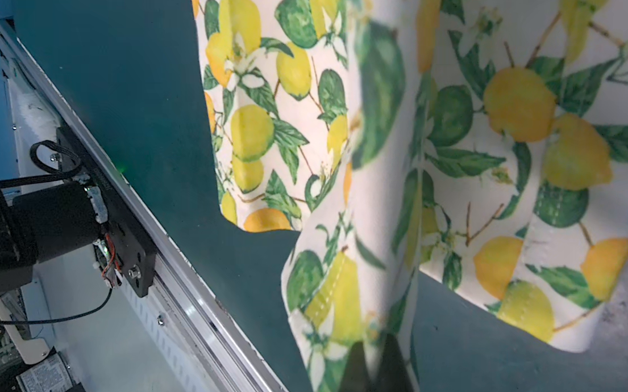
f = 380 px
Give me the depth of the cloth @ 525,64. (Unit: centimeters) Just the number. 10.6
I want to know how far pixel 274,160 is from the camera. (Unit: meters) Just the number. 0.195
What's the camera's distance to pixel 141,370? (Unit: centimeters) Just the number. 50.8
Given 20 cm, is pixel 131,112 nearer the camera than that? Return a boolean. False
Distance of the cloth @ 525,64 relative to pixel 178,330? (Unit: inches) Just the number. 14.5
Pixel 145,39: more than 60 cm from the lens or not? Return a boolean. False
